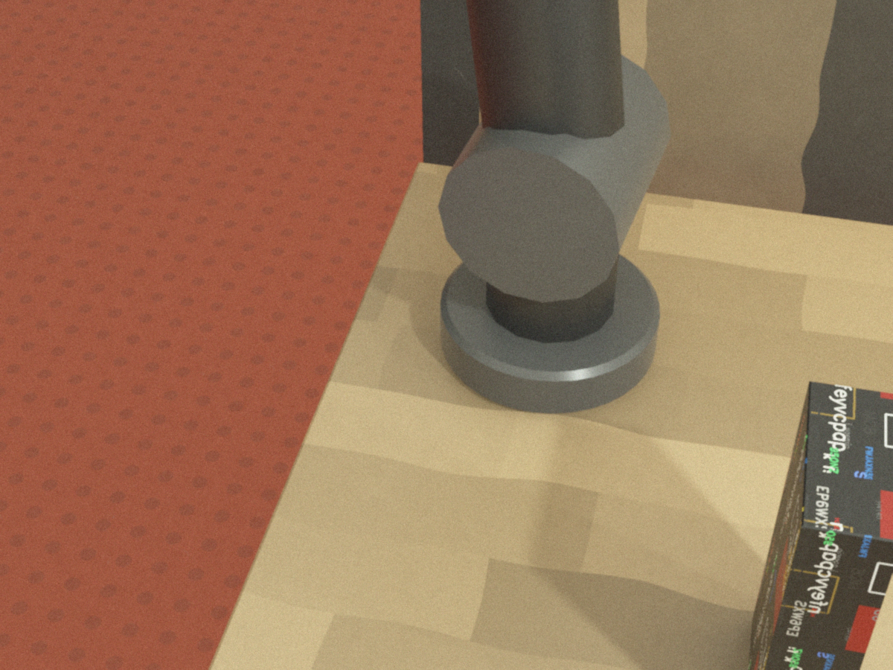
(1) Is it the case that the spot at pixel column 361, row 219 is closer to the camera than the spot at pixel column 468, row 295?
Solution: No
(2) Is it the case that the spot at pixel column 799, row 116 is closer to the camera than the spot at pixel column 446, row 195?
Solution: No
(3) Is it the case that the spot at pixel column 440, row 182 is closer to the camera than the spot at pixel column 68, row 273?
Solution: Yes
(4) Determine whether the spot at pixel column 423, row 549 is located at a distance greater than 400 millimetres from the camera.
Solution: Yes
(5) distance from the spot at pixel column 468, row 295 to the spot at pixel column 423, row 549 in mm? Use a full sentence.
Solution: A string stretched from the spot at pixel column 468, row 295 to the spot at pixel column 423, row 549 would measure 176 millimetres.
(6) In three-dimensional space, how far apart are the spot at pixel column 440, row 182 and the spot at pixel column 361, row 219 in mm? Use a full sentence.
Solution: The segment joining the spot at pixel column 440, row 182 and the spot at pixel column 361, row 219 has a length of 1371 millimetres.
